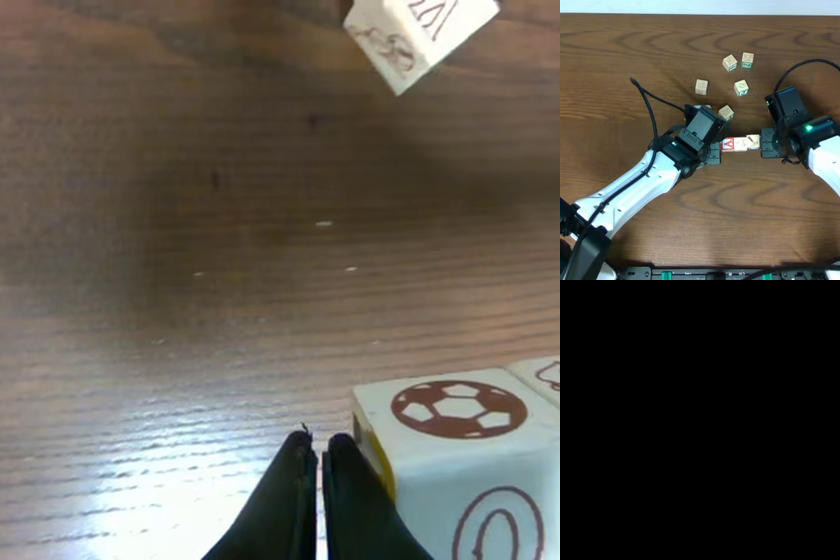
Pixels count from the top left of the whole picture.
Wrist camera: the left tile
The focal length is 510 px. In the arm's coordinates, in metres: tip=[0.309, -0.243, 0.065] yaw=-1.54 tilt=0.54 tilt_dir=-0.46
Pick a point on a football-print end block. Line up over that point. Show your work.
Football-print end block: at (475, 452)
Where the gripper would land: (257, 387)
Offset right in the picture ~ 0.017 m
Offset up in the picture ~ 0.007 m, after correcting for the viewing angle (in raw pixels, the point is below the landing spot)
Picture right, in the arm's axes = (cos(yaw), sin(yaw)) = (cos(-1.54), sin(-1.54)) = (0.031, -1.000)
Picture up, in the arm's axes = (-sin(yaw), cos(yaw)) = (1.000, 0.031)
Move = offset right * picture right + offset up * picture up = 0.017 * (0.031, -1.000) + 0.007 * (1.000, 0.031) = (0.008, -0.017) m
Goal = tip + move = (0.309, -0.243) + (0.008, -0.017) = (0.317, -0.260) m
Length of the move = sqrt(0.008**2 + (-0.017)**2) = 0.019 m
Already lined up (within 0.02 m)? 0.019 < 0.02, so yes
